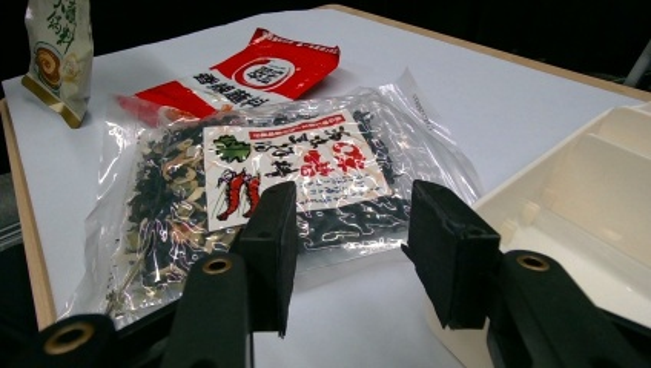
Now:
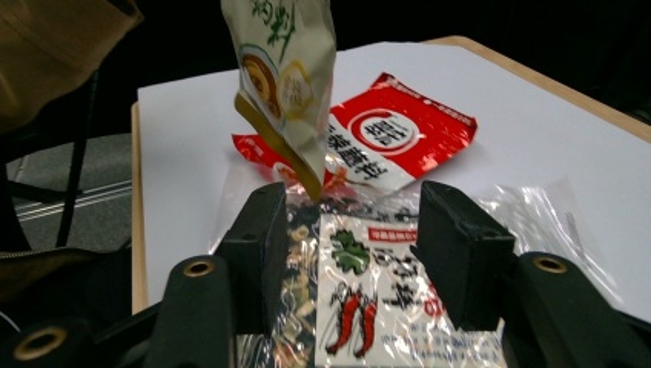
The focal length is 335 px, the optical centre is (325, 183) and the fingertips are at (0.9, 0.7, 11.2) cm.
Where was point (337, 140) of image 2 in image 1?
[221, 87]
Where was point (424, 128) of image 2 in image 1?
[298, 63]
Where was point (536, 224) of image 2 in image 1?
[389, 105]
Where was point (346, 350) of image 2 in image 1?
[235, 214]
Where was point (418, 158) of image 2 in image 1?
[294, 85]
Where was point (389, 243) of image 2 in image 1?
[268, 138]
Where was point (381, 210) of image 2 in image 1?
[261, 121]
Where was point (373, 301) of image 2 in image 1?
[256, 176]
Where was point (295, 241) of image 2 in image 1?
[181, 150]
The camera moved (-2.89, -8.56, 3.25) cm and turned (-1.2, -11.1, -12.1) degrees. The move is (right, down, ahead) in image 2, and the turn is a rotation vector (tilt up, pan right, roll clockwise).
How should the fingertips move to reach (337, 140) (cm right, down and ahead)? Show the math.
In image 1: (221, 87)
Lens distortion: small
Corrected for the turn = (221, 87) rotated by (1.2, 11.1, 12.1) degrees = (310, 70)
Shift in y = 70 - 140 = -70 px
Pixels from centre = 70 - 183 = -113 px
Depth = (focal length · move down - pixels from centre · move ahead) / shift = (335 · (-8.56) - (-113) · 3.25) / (-70) = (-2867.6 - (-367.25)) / (-70) = -2500.35 / (-70) = 35.7 cm
Right of the camera = (x - centre x) · depth / focal length = (337 - 325) · 35.7 / 335 = 1.3 cm
Down from the camera = (y - centre y) · depth / focal length = (140 - 183) · 35.7 / 335 = -4.6 cm
Offset = (right, down, depth) - fingertips = (1.3, -4.6, 35.7) - (0.9, 0.7, 11.2) = (0.4, -5.3, 24.5) cm
Would the fingertips close on that exact spot? no
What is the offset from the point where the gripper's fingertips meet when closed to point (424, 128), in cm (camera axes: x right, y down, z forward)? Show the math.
In image 1: (298, 63)
Lens distortion: small
Corrected for the turn = (298, 63) rotated by (1.2, 11.1, 12.1) degrees = (390, 58)
Shift in y = 58 - 128 = -70 px
Pixels from centre = 58 - 183 = -125 px
Depth = (focal length · move down - pixels from centre · move ahead) / shift = (335 · (-8.56) - (-125) · 3.25) / (-70) = (-2867.6 - (-406.25)) / (-70) = -2461.35 / (-70) = 35.2 cm
Right of the camera ≈ 10.5 cm
Down from the camera ≈ -5.9 cm
Offset = (right, down, depth) - fingertips = (10.5, -5.9, 35.2) - (0.9, 0.7, 11.2) = (9.6, -6.6, 24.0) cm
Would the fingertips close on that exact spot? no
